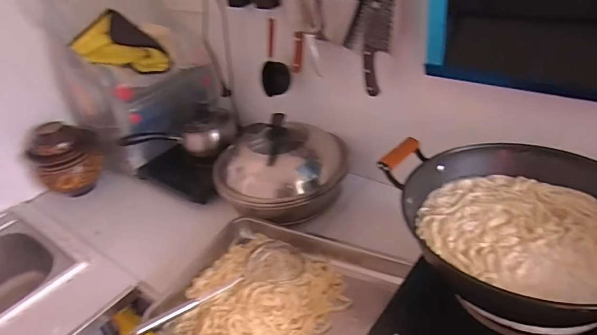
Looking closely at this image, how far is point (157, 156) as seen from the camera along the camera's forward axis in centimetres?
125.3

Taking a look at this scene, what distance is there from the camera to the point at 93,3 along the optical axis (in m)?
1.17

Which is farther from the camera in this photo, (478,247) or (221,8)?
(221,8)

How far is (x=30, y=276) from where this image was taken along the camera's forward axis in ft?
4.12

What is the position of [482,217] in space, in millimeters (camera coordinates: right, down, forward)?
(291, 79, 649)

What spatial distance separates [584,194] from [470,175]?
172 millimetres

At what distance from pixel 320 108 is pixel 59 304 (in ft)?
2.60

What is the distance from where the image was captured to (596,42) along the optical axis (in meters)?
1.65

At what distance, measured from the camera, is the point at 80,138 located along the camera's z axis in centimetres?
117.1

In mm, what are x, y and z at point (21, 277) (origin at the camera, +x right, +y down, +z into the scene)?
(-833, 333, 1233)

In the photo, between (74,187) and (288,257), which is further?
(74,187)

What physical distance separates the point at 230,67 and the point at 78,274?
0.70 meters

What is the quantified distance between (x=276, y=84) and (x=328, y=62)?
0.20 m

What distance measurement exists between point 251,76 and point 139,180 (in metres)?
0.47

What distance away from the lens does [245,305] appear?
803mm

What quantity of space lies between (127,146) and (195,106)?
0.23m

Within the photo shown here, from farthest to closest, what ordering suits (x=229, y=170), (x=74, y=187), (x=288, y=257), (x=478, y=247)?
(x=74, y=187) > (x=229, y=170) > (x=288, y=257) > (x=478, y=247)

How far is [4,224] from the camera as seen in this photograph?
1.15m

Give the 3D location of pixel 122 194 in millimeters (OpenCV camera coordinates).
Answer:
(-517, 80, 1204)

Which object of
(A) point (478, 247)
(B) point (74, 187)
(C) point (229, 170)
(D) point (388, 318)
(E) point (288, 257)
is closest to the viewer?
(A) point (478, 247)

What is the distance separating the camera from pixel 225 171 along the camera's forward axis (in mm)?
1032

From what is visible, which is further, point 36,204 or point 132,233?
point 36,204

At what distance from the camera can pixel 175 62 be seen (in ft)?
3.81
